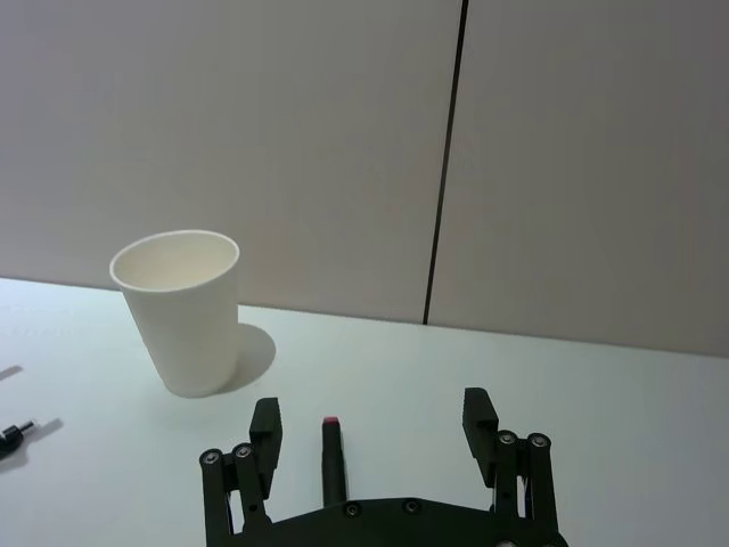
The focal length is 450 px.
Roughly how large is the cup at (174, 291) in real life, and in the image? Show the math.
Actual size ≈ 12.8 cm
Opposite edges: (174, 231), (174, 392)
Apparent size = 392 - 231 = 161 px
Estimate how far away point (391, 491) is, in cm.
30.5
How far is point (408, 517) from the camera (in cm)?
10.6
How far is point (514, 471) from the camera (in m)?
0.136
